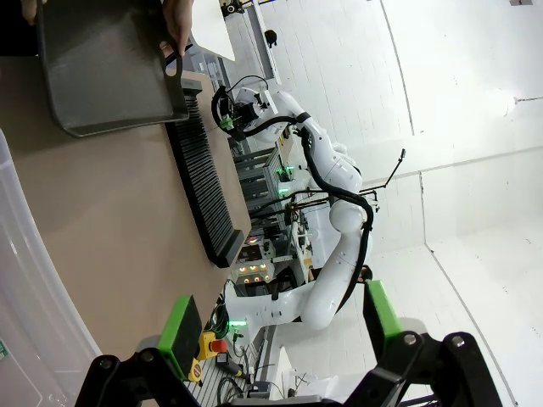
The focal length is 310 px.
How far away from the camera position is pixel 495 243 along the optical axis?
3.878 meters

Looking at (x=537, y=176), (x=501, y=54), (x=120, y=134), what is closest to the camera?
(x=120, y=134)

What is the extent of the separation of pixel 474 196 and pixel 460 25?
2.641 meters

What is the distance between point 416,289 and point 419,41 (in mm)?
3364

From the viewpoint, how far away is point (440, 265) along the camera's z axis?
3950mm

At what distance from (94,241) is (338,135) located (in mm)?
4043

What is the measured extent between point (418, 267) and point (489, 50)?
344.3 cm

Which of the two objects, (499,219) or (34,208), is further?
(499,219)

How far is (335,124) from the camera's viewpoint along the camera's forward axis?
405.7cm

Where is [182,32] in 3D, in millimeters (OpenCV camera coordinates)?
(-179, -355, 535)

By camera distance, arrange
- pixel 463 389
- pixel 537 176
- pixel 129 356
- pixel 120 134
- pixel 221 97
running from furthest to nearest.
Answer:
1. pixel 537 176
2. pixel 221 97
3. pixel 120 134
4. pixel 129 356
5. pixel 463 389

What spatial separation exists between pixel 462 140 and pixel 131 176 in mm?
4647

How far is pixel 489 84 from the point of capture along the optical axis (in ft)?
11.342

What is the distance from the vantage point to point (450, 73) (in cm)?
352.2

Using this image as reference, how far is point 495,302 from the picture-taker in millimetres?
2912

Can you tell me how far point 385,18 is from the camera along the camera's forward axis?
133.12 inches

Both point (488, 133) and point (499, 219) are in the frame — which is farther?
point (499, 219)

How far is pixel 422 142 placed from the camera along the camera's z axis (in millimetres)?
3975

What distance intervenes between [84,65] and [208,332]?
29.13 inches

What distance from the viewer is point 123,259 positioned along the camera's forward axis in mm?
445

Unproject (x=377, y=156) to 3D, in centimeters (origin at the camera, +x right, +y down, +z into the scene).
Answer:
(149.5, -73.1, 414.6)

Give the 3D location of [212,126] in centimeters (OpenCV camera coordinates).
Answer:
(-18.6, -25.7, 93.8)

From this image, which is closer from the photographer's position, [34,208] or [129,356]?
[34,208]
